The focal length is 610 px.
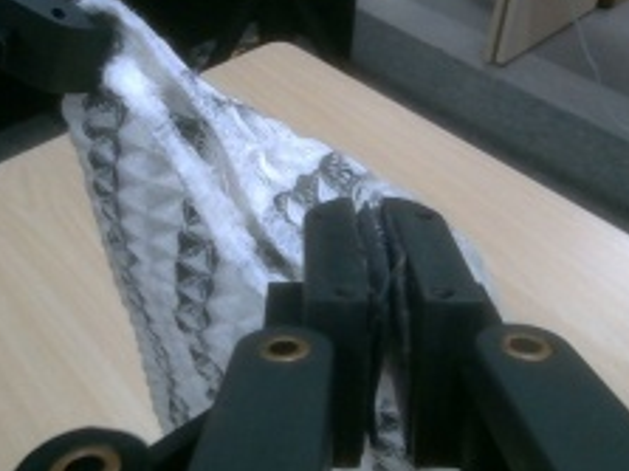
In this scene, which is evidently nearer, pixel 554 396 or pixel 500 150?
pixel 554 396

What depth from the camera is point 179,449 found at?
0.210 ft

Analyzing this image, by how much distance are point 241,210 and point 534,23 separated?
193.2 centimetres

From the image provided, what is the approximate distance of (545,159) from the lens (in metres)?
1.542

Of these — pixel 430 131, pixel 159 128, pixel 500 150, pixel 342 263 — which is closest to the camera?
pixel 342 263

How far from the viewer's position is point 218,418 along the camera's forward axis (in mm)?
59

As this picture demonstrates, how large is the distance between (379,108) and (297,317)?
0.579 meters

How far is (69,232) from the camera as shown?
51.5 cm

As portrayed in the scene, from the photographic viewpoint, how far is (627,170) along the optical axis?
1.515 meters

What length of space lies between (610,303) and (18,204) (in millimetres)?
498

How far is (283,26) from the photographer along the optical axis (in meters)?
1.656

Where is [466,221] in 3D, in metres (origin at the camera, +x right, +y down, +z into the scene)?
(0.131, -0.013, 0.528)

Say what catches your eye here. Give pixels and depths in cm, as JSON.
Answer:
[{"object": "cloth", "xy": [198, 198], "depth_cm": 13.0}]

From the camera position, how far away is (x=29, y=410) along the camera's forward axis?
0.407m

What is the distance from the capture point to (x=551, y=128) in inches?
64.09

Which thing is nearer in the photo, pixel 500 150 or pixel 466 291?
pixel 466 291

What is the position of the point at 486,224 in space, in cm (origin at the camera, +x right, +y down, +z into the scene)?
(14.7, -1.0, 52.6)

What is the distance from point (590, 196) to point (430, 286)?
1.522m
